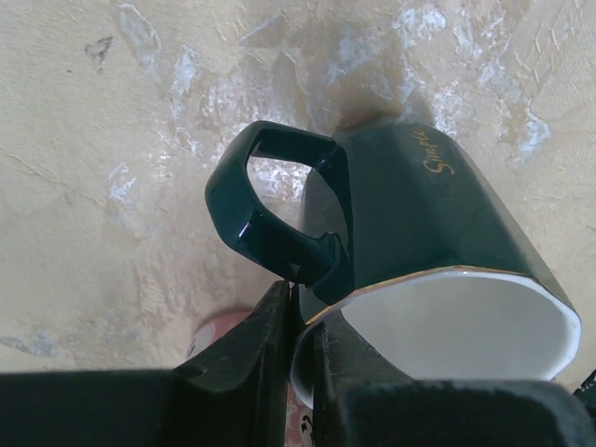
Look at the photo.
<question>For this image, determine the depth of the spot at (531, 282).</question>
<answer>3.6 in</answer>
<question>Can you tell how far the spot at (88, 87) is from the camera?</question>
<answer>7.3 in</answer>
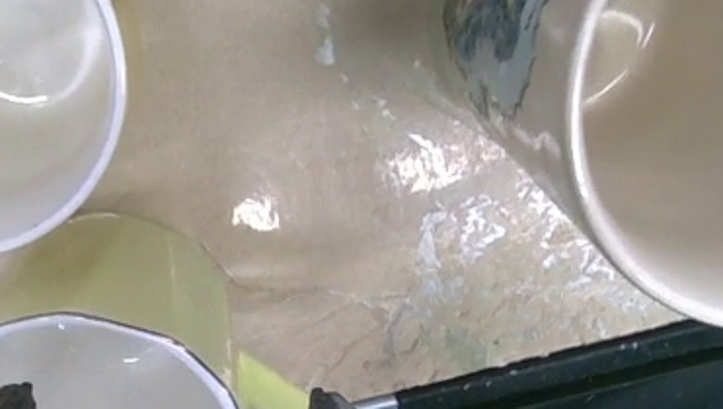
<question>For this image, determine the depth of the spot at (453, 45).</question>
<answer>9.5 in</answer>
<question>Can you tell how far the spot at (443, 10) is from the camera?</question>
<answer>10.0 in</answer>
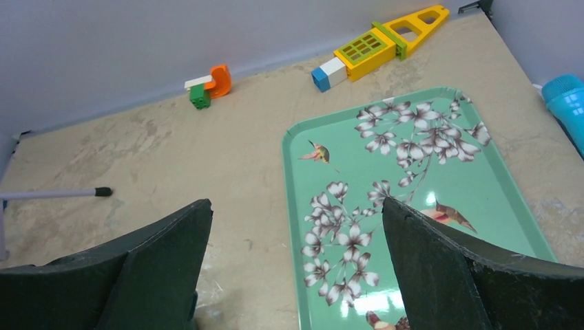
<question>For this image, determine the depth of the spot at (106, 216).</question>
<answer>22.1 in</answer>
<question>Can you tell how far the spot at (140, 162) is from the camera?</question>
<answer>23.8 in</answer>
